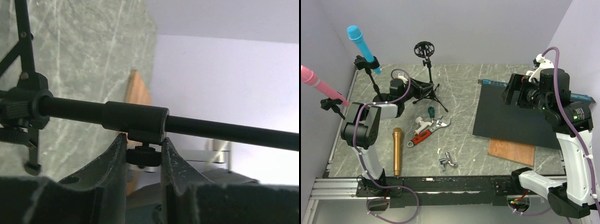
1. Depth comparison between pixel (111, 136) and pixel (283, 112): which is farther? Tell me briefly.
Pixel (283, 112), I'd say.
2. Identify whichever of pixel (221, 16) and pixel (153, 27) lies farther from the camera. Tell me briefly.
Pixel (153, 27) is farther.
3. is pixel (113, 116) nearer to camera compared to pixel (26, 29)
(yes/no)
yes
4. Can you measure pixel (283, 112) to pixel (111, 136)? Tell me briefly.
Looks like 23.3 inches.
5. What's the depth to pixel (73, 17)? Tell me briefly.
Approximately 11.6 inches.
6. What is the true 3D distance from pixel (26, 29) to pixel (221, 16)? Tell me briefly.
Estimated: 22.1 inches.
